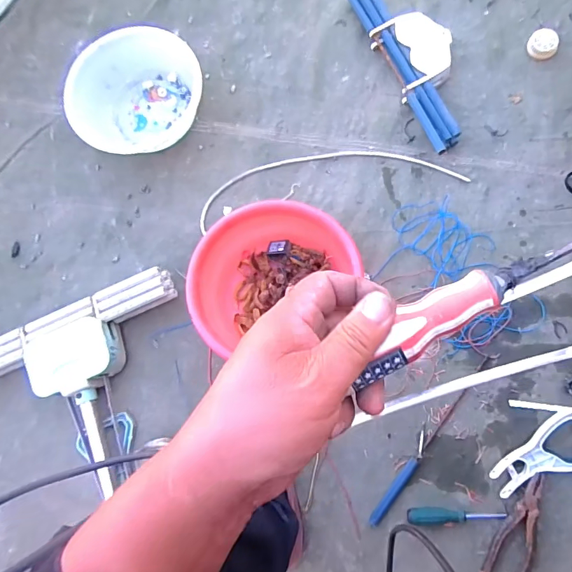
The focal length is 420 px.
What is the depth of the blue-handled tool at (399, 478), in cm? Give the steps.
Opposite edges: (425, 436), (371, 526)
Real size across the view ≈ 16.6 cm
Apparent size = sqrt((425 - 371)^2 + (526 - 436)^2) = 105 px
Depth = focal length * real size / apparent size = 420 * 16.6 / 105 = 66.4 cm
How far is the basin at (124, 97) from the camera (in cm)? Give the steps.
Opposite edges: (63, 88), (203, 88)
Real size across the view ≈ 25.9 cm
Apparent size = 203 - 63 = 140 px
Depth = focal length * real size / apparent size = 420 * 25.9 / 140 = 77.7 cm
